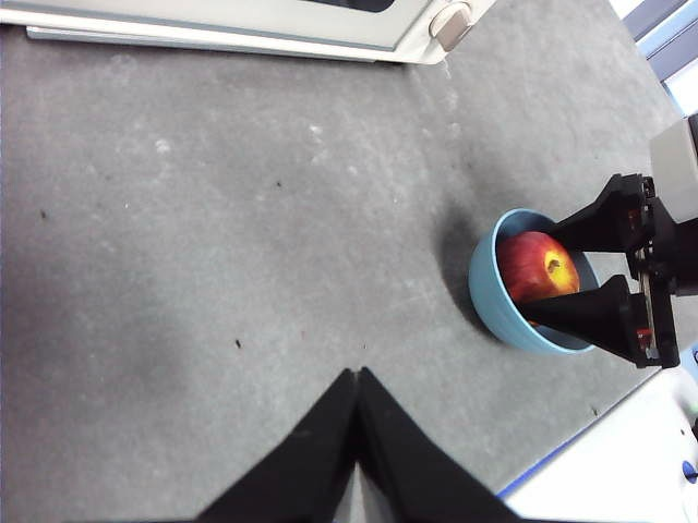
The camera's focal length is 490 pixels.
> What's the sideways correction so the jaws line up with the bowl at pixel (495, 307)?
Right by 10.2 centimetres
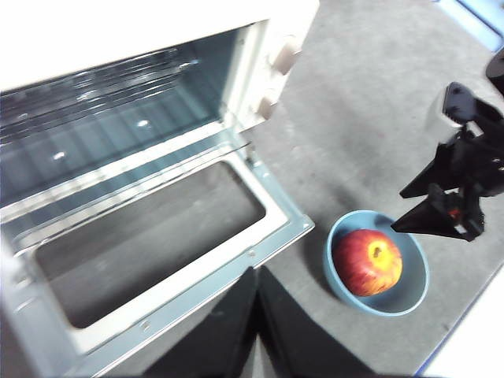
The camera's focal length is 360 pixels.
> What's the sideways correction so the jaws line up with the bowl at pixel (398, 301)?
Right by 15.4 centimetres
